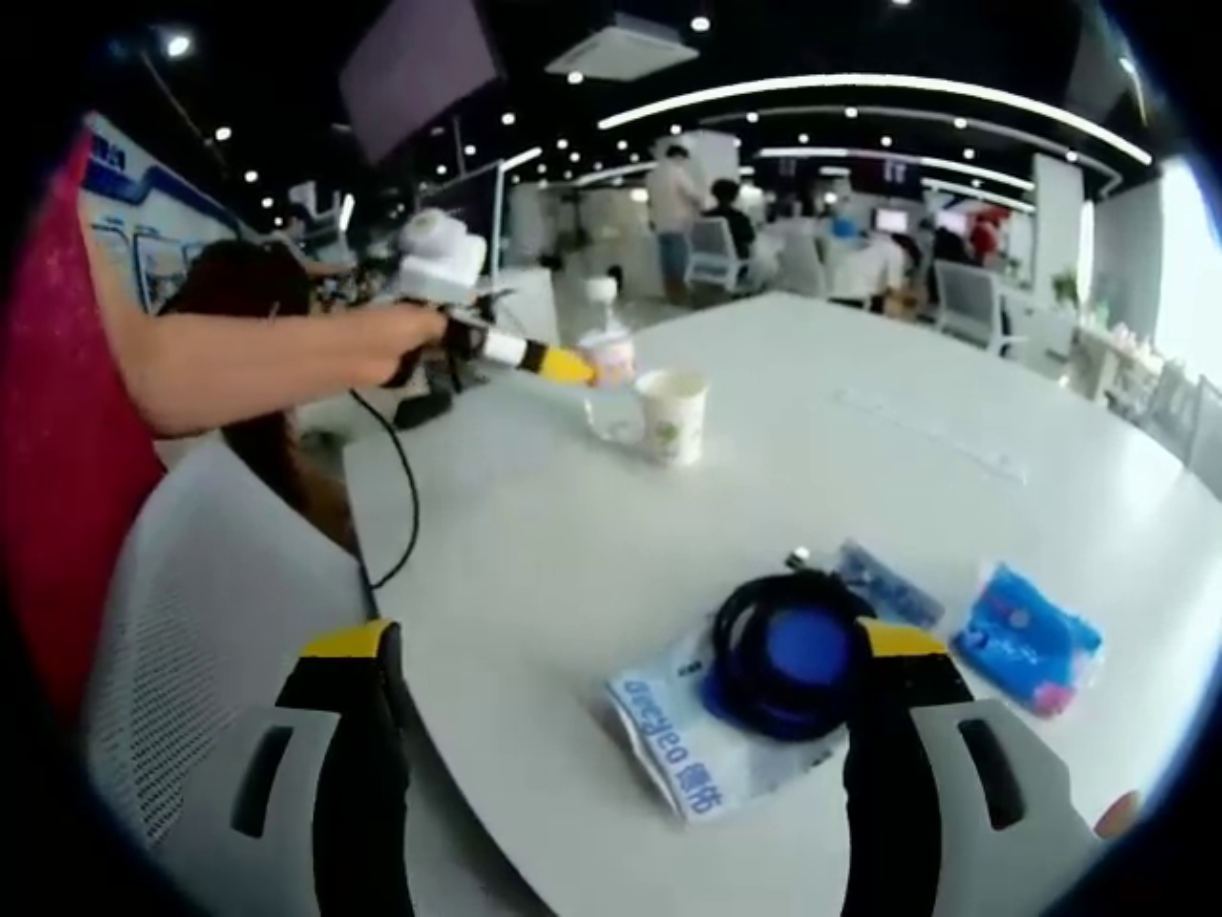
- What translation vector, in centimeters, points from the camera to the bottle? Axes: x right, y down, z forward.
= (-1.1, -10.6, 41.0)
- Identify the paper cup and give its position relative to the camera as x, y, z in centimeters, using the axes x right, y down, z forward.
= (5.0, -4.7, 36.9)
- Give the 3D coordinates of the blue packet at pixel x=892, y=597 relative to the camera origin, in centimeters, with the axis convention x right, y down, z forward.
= (18.7, 10.0, 21.8)
